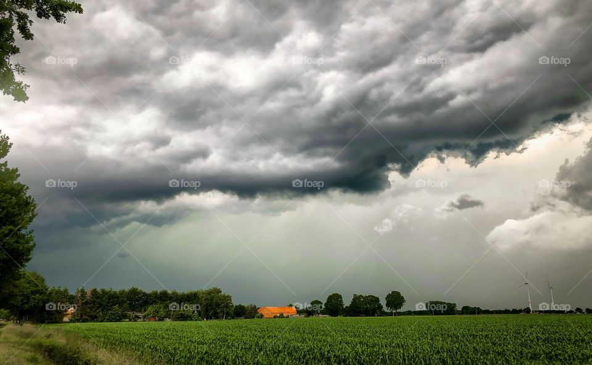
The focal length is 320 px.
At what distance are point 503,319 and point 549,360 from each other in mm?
53265

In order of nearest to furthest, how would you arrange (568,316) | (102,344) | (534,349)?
1. (534,349)
2. (102,344)
3. (568,316)

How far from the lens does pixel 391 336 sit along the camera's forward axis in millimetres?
25656

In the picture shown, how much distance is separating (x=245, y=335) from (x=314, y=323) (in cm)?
2803

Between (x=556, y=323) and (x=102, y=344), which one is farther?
(x=556, y=323)

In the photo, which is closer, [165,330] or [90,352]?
[90,352]

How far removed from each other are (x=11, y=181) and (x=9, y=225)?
407 cm

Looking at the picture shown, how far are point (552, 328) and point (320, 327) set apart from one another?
2392 centimetres

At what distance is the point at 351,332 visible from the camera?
3262 centimetres

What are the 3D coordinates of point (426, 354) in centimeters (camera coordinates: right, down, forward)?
(640, 848, 1591)

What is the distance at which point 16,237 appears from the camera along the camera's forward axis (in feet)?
102

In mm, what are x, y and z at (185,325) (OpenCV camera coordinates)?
(-19111, 24701, 55969)

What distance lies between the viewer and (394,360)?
1463 cm

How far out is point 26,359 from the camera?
54.7 ft

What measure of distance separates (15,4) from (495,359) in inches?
1071

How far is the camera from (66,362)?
19.8 m

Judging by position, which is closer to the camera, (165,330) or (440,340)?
(440,340)

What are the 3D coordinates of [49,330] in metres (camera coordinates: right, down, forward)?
(-27.79, 16.69, 36.56)

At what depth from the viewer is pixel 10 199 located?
3016 centimetres

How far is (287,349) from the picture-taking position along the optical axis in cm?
1859

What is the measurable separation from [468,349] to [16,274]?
40.0 meters

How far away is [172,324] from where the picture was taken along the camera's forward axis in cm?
6644

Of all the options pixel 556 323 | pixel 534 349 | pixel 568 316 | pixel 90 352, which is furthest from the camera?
pixel 568 316
